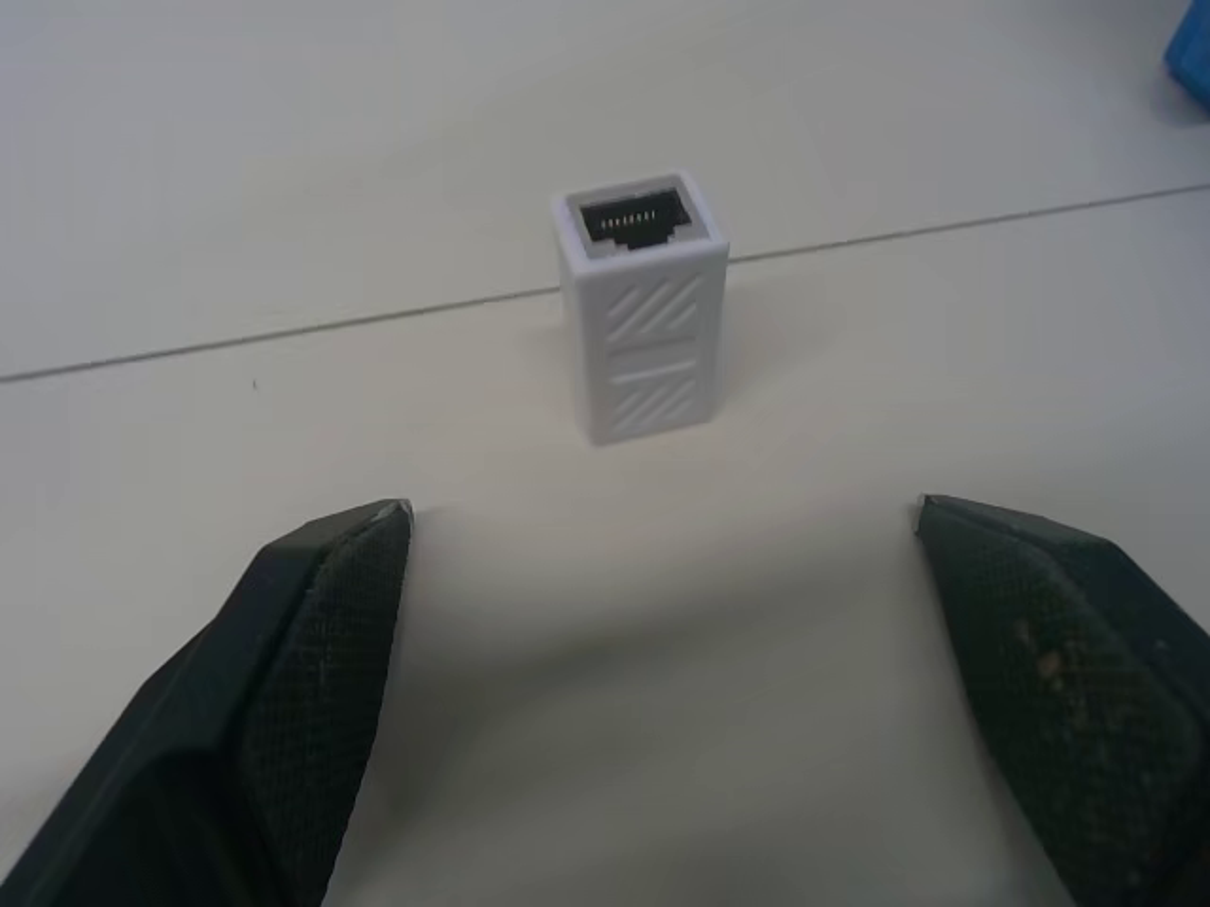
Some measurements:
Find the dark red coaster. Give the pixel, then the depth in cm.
not found
The white coupler length?
4 centimetres
